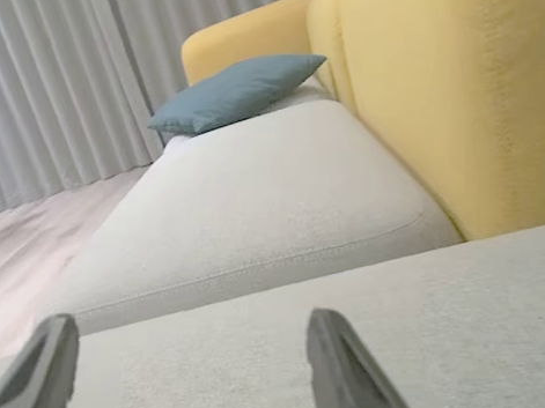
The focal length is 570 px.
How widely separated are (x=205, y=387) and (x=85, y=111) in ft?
12.340

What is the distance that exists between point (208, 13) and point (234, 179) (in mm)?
2990

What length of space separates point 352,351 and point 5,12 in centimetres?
417.6

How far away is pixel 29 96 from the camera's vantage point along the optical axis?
380.2 centimetres

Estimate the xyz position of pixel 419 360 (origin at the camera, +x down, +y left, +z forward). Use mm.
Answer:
(88, -82, 325)

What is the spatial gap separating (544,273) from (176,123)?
153.5cm

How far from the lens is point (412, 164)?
914mm

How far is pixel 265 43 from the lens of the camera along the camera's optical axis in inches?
112.84

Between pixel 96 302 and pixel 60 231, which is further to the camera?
pixel 60 231

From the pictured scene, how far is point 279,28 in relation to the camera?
2.854m

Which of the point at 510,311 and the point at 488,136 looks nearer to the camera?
the point at 510,311

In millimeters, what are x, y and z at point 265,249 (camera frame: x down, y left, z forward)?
(54, 9, 684)

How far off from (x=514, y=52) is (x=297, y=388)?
0.389m

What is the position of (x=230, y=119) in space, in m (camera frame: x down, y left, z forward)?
(-0.248, 0.129, 1.753)

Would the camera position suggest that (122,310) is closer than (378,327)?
No

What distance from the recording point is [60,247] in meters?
2.427

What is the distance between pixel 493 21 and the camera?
56.5cm

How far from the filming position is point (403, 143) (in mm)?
969

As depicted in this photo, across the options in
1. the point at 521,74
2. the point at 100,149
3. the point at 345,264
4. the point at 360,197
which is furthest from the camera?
the point at 100,149

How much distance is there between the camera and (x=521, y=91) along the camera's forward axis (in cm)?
57.1

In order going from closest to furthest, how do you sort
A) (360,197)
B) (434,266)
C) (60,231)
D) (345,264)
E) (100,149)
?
(434,266)
(345,264)
(360,197)
(60,231)
(100,149)

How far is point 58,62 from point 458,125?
3.586m

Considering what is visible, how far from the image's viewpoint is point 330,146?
3.453ft
